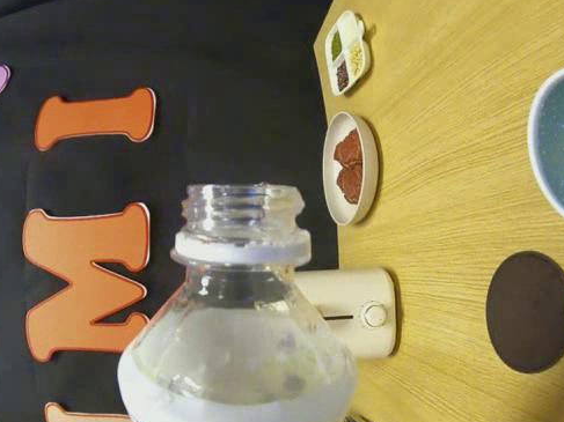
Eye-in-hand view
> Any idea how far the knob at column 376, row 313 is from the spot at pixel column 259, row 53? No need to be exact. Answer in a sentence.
The real-world distance between the knob at column 376, row 313 and the spot at pixel column 259, row 53 is approximately 70 centimetres.
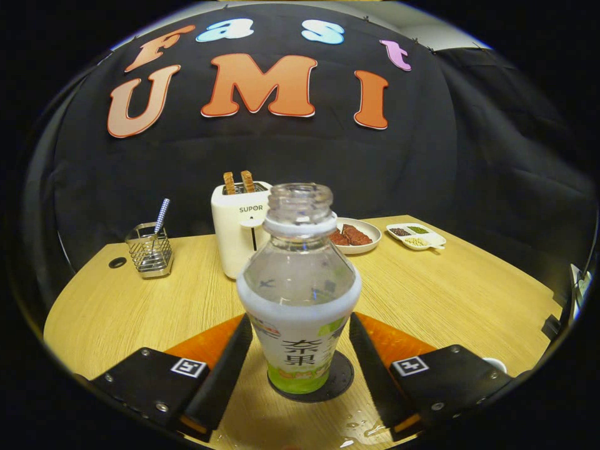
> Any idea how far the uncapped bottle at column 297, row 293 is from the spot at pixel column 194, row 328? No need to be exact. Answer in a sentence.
The real-world distance between the uncapped bottle at column 297, row 293 and the spot at pixel column 194, row 328 is approximately 22 centimetres.
